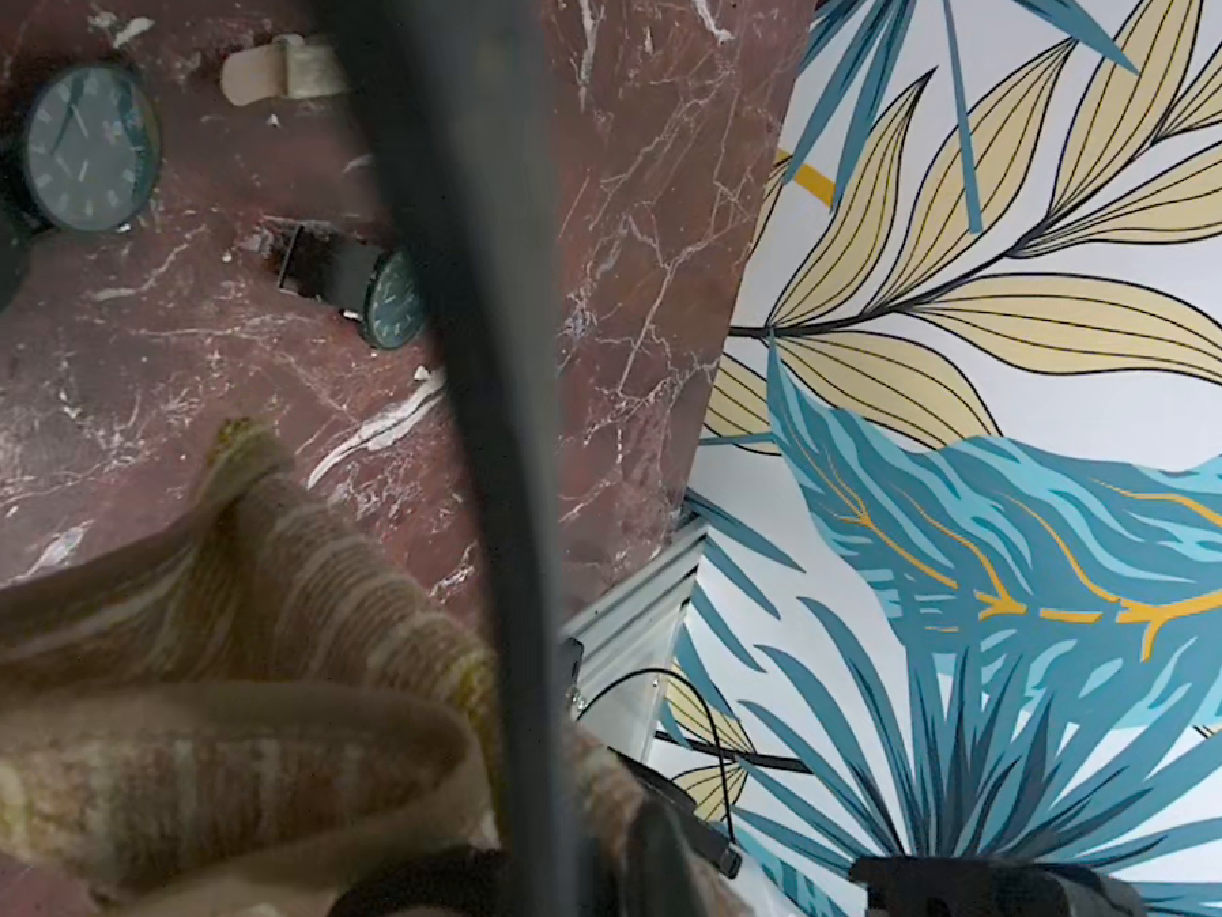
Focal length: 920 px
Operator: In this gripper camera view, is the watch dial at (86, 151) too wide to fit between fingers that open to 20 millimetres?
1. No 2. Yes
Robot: 2
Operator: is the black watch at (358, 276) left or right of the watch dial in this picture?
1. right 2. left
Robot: 1
